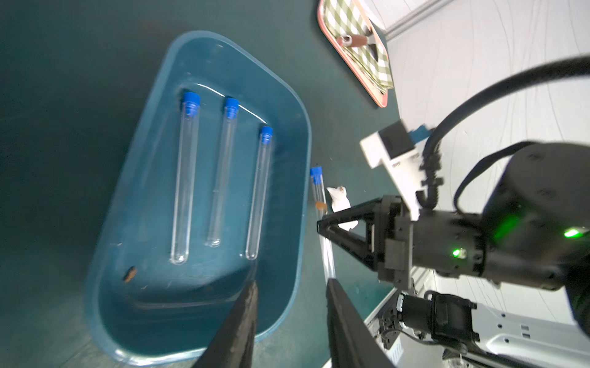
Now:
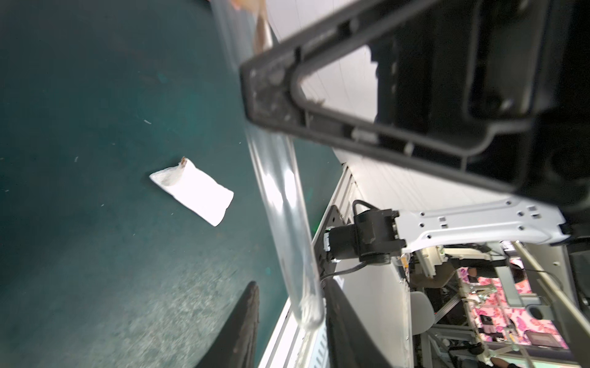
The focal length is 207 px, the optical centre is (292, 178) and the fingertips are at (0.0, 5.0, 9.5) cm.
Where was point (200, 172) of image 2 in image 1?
[347, 201]
